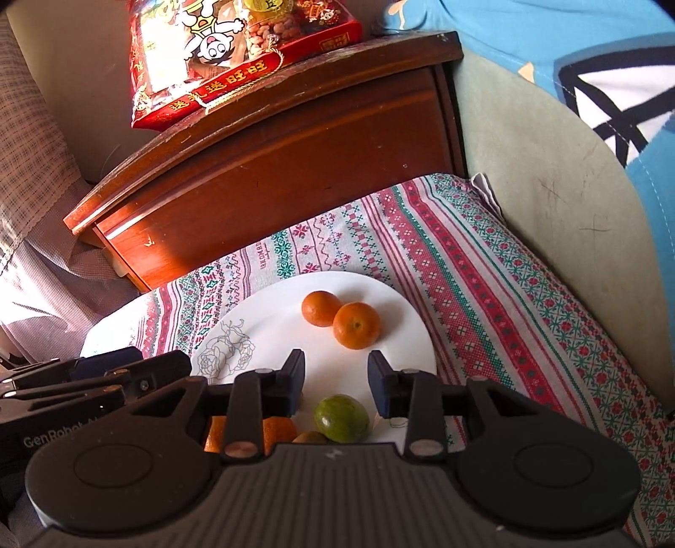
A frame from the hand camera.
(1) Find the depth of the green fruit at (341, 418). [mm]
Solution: approximately 163 millimeters
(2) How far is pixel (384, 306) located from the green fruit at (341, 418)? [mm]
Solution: approximately 93 millimeters
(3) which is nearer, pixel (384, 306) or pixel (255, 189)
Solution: pixel (384, 306)
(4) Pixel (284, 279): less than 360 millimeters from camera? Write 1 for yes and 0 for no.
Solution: 1
